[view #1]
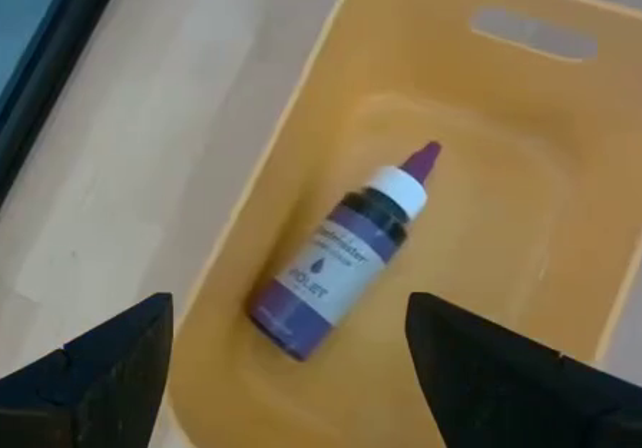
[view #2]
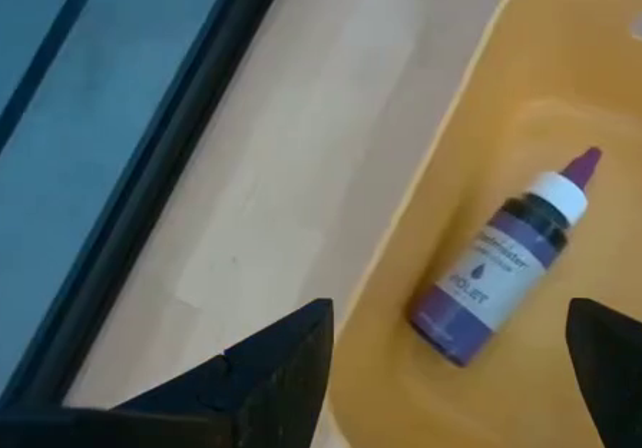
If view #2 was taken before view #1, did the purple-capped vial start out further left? no
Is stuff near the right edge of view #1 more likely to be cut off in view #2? yes
